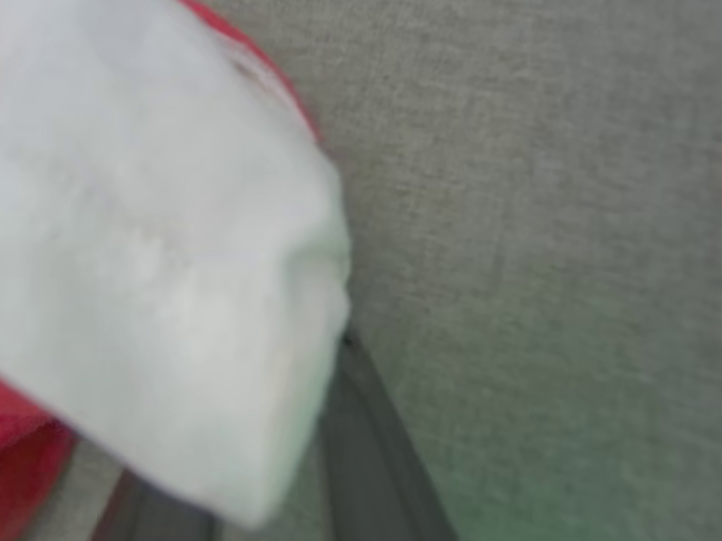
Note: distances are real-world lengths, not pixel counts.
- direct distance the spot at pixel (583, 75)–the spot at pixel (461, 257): 2.0 inches.
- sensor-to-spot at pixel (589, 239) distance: 4.2 inches.
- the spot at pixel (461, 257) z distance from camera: 4.2 inches.
